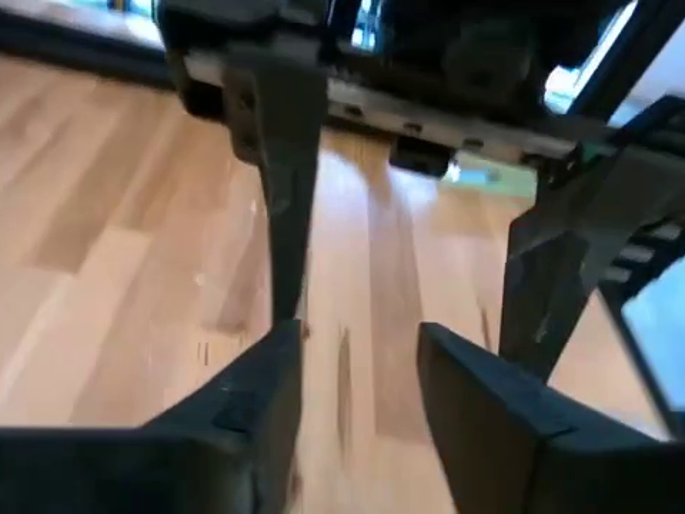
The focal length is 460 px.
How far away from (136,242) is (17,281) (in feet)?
0.288

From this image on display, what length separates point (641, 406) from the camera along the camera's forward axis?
14.50 inches

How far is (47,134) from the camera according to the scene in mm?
422

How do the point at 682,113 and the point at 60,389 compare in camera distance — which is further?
the point at 60,389

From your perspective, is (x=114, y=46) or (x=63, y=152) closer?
(x=63, y=152)

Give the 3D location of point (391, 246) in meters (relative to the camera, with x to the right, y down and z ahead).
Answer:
(0.044, -0.010, 0.435)

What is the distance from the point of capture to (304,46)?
5.24 inches

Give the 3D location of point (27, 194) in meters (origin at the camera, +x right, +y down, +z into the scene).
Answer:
(-0.263, -0.052, 0.364)

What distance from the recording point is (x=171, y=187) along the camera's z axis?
41.6cm

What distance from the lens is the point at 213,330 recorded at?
1.057 ft

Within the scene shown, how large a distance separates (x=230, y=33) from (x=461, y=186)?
17.28 inches

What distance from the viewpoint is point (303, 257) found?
12.8cm

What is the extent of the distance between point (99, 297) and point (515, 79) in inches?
11.63

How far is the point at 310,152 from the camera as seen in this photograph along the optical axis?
0.432 ft

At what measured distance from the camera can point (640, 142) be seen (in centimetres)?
14.3

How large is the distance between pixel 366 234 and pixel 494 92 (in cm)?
29.4

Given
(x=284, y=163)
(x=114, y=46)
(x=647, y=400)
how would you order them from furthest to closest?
(x=114, y=46)
(x=647, y=400)
(x=284, y=163)

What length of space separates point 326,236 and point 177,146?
185 millimetres

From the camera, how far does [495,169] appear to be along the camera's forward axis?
0.581 meters

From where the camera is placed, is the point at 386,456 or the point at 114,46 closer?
the point at 386,456

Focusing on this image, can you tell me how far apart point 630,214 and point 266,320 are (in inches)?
9.96

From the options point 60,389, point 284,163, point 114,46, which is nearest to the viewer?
point 284,163

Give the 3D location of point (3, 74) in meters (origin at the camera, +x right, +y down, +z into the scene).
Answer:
(-0.369, -0.199, 0.472)
